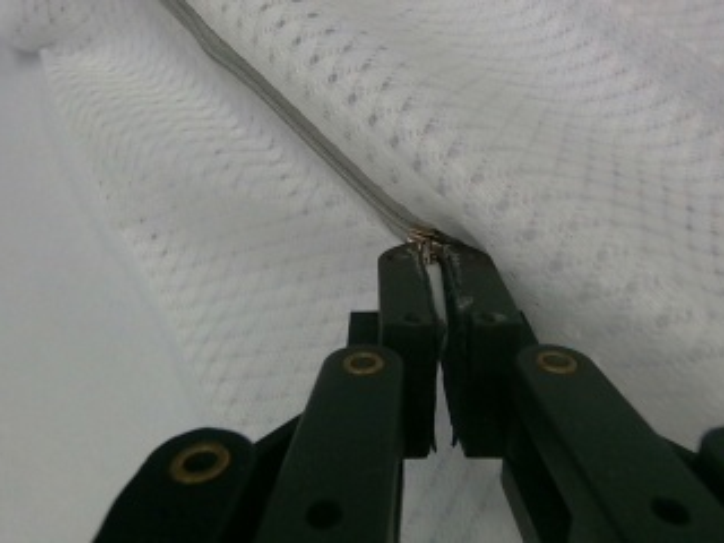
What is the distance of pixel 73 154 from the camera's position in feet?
0.628

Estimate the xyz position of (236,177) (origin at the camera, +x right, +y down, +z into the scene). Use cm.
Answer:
(-3.7, -2.8, 15.0)

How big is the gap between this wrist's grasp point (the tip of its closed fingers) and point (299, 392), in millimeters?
39

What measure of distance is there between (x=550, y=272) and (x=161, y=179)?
0.131 metres

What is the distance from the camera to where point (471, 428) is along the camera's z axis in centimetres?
7.7

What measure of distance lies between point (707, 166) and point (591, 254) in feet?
0.192

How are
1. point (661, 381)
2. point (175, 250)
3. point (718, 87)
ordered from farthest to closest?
point (175, 250)
point (718, 87)
point (661, 381)

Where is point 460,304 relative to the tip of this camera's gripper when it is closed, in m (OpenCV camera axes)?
(-0.002, -0.001, -0.032)

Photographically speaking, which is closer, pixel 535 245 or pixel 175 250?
pixel 535 245

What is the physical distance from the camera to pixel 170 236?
0.160 meters

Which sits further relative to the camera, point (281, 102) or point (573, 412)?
point (281, 102)

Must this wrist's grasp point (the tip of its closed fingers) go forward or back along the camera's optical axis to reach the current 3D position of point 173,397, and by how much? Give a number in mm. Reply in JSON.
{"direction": "forward", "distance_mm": 33}

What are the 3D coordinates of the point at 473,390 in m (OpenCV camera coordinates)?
(0.018, 0.018, 0.075)

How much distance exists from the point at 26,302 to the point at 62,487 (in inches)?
2.61

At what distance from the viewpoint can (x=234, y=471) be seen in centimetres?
5.5

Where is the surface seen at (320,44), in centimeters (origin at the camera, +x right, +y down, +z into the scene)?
(-0.8, -4.7, 10.2)

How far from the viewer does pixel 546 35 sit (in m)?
0.137

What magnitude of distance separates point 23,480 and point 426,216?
0.147 metres

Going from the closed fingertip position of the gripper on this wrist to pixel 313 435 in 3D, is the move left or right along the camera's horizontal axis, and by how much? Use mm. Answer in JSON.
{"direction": "left", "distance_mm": 24}

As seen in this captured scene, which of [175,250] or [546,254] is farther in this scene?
[175,250]

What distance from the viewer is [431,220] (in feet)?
0.330

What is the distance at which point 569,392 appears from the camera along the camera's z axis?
0.063 m

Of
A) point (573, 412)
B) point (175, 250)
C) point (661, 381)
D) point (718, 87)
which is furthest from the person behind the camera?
point (175, 250)

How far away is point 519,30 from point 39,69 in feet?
0.647

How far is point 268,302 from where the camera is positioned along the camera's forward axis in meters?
0.134

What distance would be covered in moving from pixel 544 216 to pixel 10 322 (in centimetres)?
18.0

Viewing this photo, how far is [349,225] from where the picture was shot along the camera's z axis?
0.128 metres
